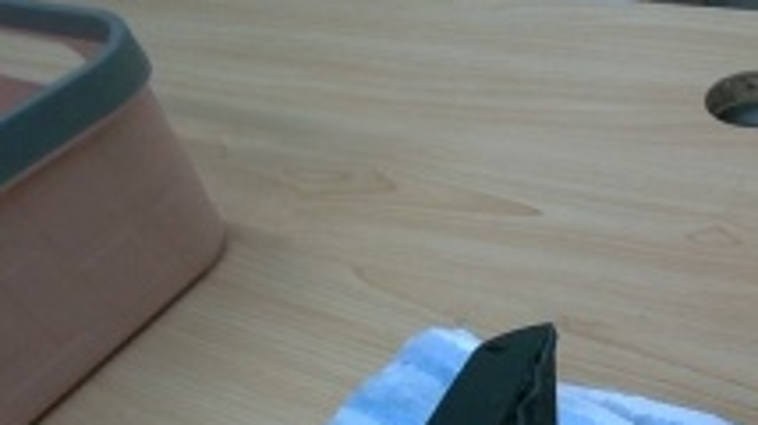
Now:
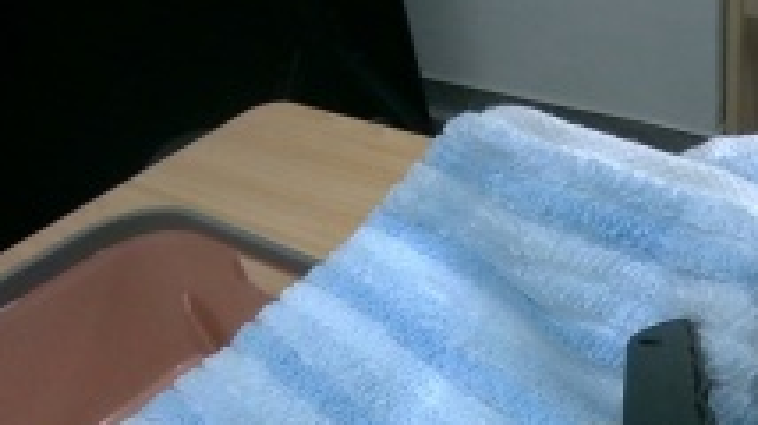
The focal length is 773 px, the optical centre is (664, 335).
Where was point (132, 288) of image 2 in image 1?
out of view
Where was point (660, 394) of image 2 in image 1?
on the gripper
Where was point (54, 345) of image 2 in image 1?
out of view
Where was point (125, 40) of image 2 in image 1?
out of view
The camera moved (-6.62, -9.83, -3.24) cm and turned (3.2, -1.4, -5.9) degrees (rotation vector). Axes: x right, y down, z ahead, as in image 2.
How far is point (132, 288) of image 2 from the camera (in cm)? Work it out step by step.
Match in image 1: out of view, so can't triangulate
Estimated depth ≈ 37.1 cm
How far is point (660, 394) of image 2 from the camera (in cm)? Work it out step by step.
Match in image 1: it moves with the camera, so can't triangulate
Estimated depth ≈ 8.7 cm
